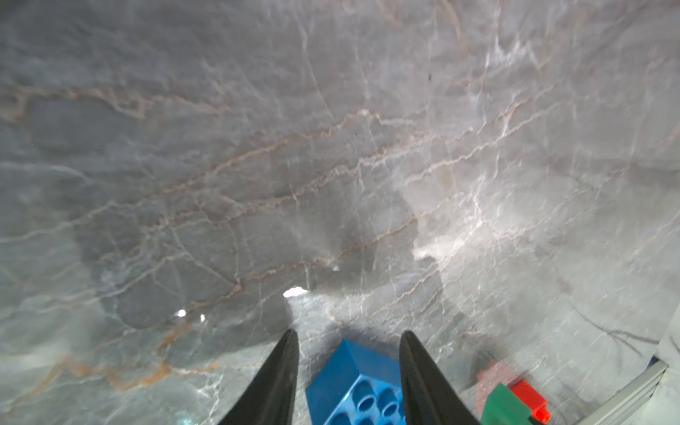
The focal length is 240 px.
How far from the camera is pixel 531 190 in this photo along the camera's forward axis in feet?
0.451

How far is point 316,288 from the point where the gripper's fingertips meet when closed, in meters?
0.024

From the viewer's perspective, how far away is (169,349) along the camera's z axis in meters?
0.083

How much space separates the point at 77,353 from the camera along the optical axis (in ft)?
0.237

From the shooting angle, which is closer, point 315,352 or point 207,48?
point 207,48

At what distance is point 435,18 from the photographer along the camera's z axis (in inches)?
3.37

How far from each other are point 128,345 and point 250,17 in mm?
102

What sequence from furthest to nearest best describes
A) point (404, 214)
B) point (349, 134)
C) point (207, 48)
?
point (404, 214)
point (349, 134)
point (207, 48)

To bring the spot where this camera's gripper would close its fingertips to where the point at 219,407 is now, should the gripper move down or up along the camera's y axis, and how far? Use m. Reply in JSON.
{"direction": "down", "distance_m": 0.025}

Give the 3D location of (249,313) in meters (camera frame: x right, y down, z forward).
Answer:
(-0.037, 0.037, 0.091)

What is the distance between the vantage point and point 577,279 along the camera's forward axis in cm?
19.8

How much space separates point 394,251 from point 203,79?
0.304 feet

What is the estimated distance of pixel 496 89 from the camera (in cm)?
10.6

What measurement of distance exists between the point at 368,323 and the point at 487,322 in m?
0.097

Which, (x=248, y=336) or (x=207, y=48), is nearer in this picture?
(x=207, y=48)

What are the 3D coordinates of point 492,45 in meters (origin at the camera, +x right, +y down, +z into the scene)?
(0.061, -0.064, 0.099)

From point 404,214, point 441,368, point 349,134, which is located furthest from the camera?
point 441,368

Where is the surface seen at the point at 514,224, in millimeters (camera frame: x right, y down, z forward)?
(99, 8, 140)

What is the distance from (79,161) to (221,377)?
83 mm

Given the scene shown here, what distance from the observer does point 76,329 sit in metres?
0.070

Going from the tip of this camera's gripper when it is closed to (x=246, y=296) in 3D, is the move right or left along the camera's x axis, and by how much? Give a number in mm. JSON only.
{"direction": "left", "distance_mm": 37}

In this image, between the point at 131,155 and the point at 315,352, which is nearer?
the point at 131,155

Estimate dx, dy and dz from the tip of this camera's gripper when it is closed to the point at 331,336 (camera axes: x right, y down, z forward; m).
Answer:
(-0.007, 0.004, 0.015)

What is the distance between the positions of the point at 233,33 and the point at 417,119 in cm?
6.8

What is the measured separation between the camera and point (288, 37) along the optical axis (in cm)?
7.0

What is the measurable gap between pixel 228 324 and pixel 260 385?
3.1cm

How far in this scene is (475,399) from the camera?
0.613ft
